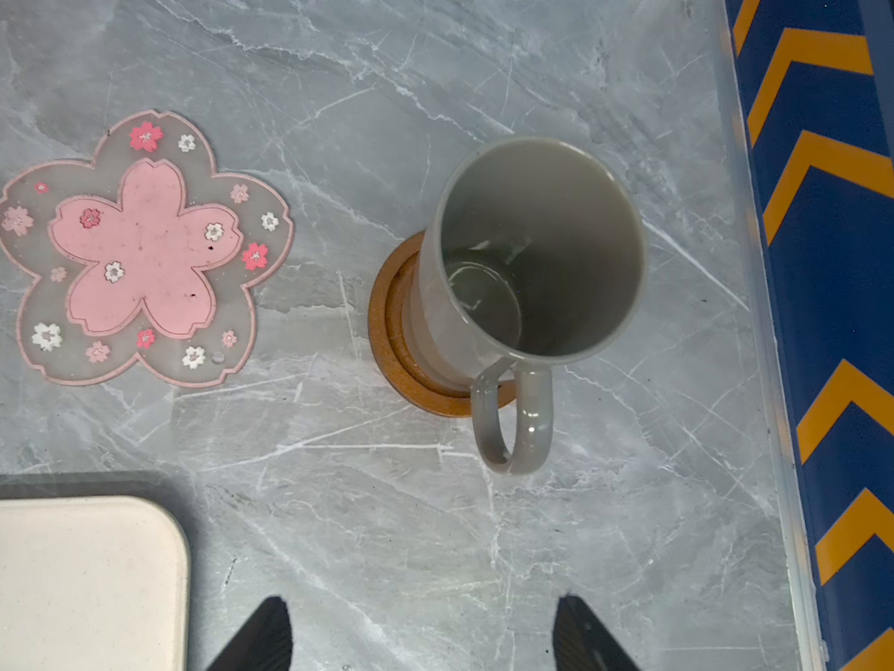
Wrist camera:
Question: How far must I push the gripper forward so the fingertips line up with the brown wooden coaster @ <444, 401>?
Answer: 16.2 cm

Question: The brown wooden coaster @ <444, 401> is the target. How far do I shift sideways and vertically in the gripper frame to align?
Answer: Right by 1.6 cm, down by 5.0 cm

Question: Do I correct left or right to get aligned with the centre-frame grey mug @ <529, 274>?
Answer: Right

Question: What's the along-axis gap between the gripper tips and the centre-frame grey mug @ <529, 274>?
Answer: 18.2 cm

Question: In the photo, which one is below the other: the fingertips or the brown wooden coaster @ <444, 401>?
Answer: The fingertips

